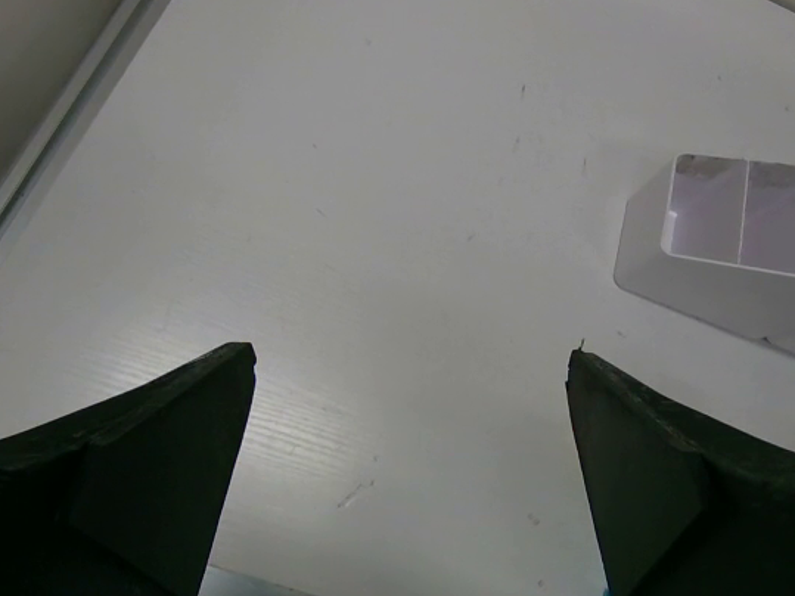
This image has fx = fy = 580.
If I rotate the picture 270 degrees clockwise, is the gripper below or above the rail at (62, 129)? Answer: Above
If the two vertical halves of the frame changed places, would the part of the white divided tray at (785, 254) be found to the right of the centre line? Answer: No
